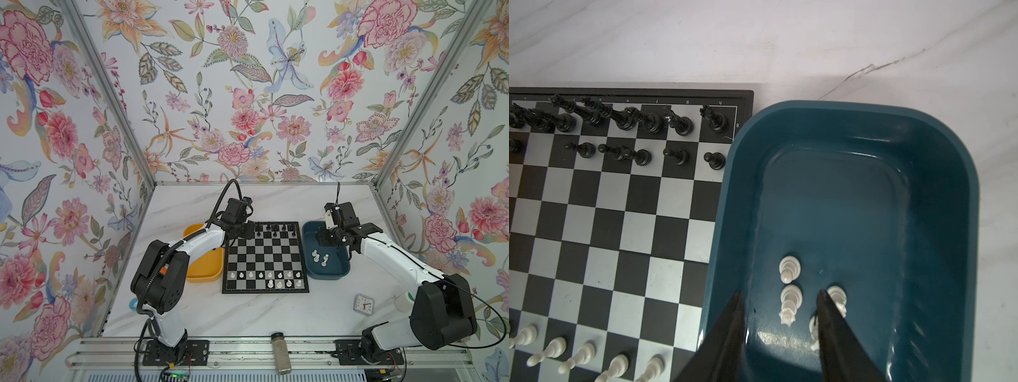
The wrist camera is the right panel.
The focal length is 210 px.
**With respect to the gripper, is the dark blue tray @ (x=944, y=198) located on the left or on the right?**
right

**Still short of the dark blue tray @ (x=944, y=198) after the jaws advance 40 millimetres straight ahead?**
yes

